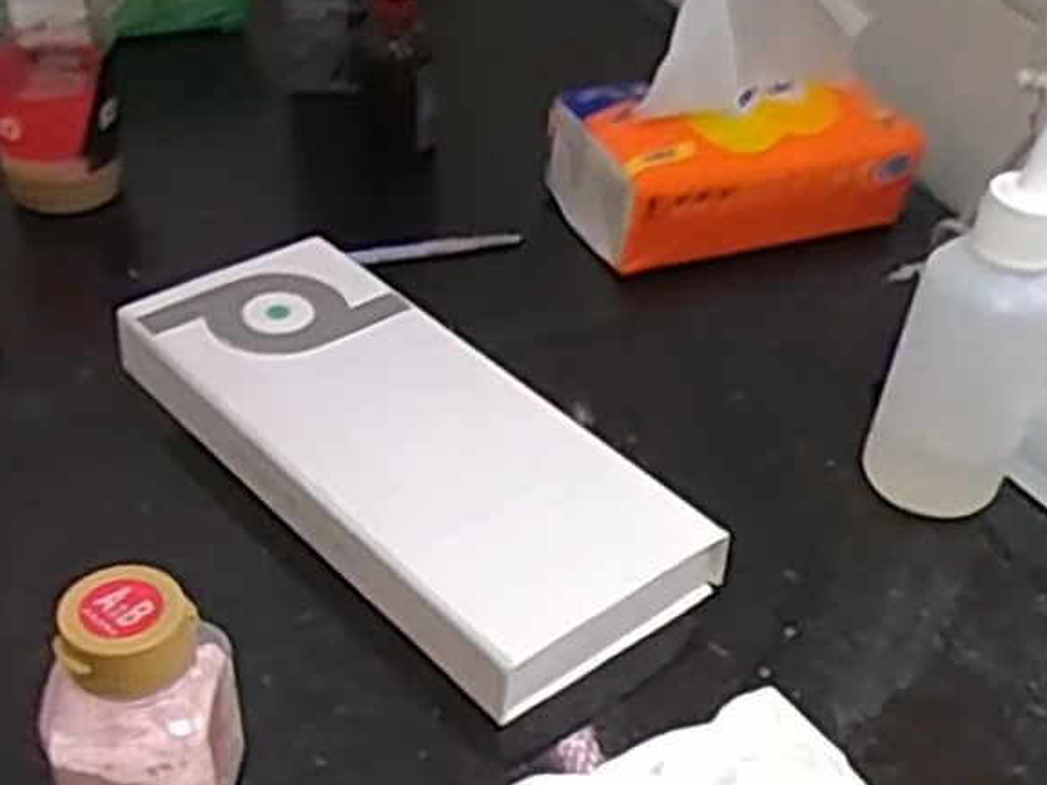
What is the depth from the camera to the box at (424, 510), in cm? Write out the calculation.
Edges: (225, 266), (630, 648)
True span across the line of sight ≈ 18.8 cm
Span in the image = √((630 - 225)² + (648 - 266)²) = 557 px
Focal length ≈ 1330 px
Depth = focal length × true span / span in the image = 1330 × 18.8 / 557 = 44.9 cm
